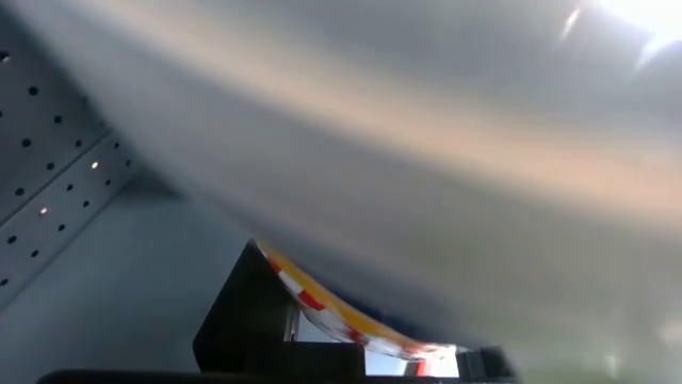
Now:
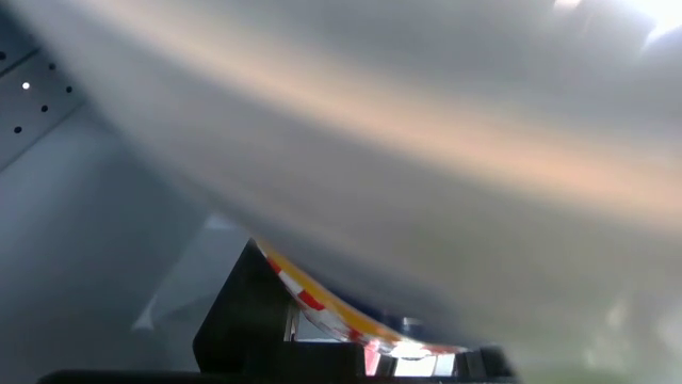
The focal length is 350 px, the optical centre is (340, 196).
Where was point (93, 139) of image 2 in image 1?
[149, 208]
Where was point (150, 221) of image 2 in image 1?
[204, 288]
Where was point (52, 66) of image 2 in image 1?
[117, 145]
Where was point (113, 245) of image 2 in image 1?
[171, 314]
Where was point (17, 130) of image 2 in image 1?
[85, 204]
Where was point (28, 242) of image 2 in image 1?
[96, 312]
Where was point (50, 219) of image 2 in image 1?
[115, 289]
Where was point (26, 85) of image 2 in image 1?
[94, 165]
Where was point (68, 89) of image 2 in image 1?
[127, 162]
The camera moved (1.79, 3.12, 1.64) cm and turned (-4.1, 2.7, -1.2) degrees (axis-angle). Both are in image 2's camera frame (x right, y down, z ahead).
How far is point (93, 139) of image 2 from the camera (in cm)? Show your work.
Match in image 1: (149, 208)
Lens distortion: small
With the camera's turn undone = (149, 208) rotated by (4.1, -2.7, 1.2) degrees = (127, 179)
Disparity in y = 179 − 139 = 40 px
Pixels from centre = 179 − 196 = -17 px
Depth = (focal length × move down − pixels from centre × move ahead) / disparity = (350 × 3.12 − (-17) × 1.64) / 40 = (1092 − (-27.88)) / 40 = 1119.88 / 40 = 28.0 cm
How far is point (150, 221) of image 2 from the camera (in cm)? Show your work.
Match in image 1: (204, 288)
Lens distortion: small
With the camera's turn undone = (204, 288) rotated by (4.1, -2.7, 1.2) degrees = (185, 260)
Disparity in y = 260 − 221 = 39 px
Pixels from centre = 260 − 196 = 64 px
Depth = (focal length × move down − pixels from centre × move ahead) / disparity = (350 × 3.12 − 64 × 1.64) / 39 = (1092 − 104.96) / 39 = 987.04 / 39 = 25.3 cm
